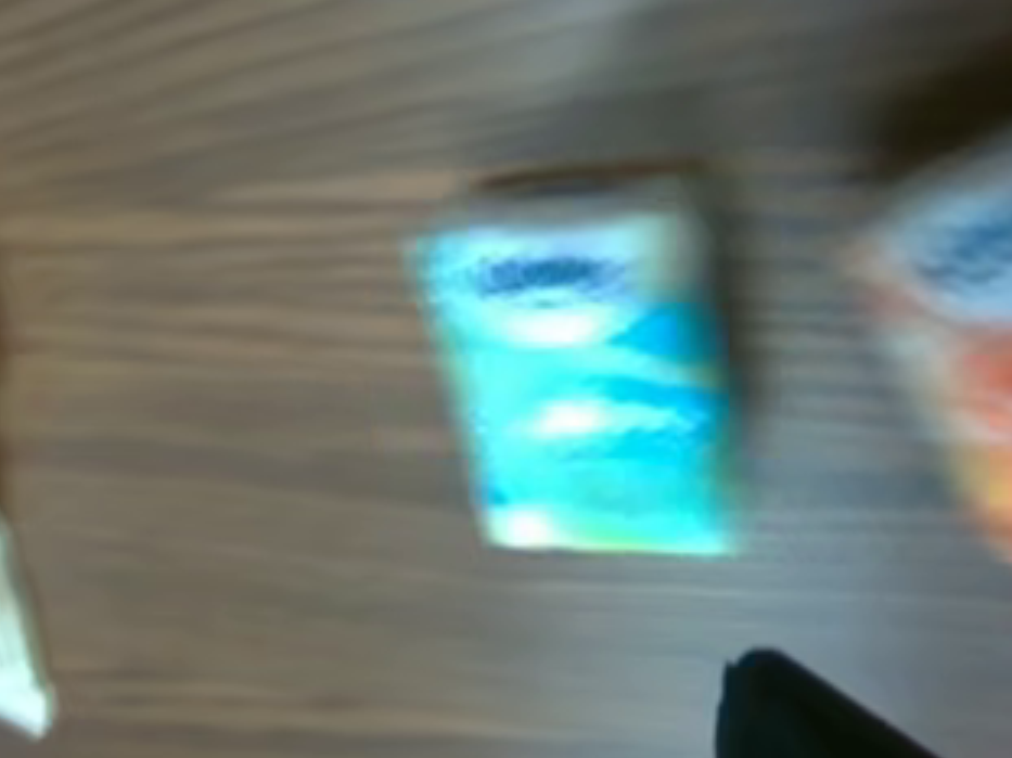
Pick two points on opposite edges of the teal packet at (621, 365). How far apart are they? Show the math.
Real size ~ 5.2 cm
Edge pixels: (450, 385), (719, 355)
Size in pixels = sqrt((719 - 450)**2 + (385 - 355)**2) = 271 px
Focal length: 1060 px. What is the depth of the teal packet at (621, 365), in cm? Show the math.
Depth = focal length * real size / size in pixels = 1060 * 5.2 / 271 = 20.3 cm
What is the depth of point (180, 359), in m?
0.29
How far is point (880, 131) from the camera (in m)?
0.19
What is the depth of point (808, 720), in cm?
7.9
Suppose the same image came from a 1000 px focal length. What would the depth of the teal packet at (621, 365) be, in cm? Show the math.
Depth = focal length * real size / size in pixels = 1000 * 5.2 / 271 = 19.2 cm
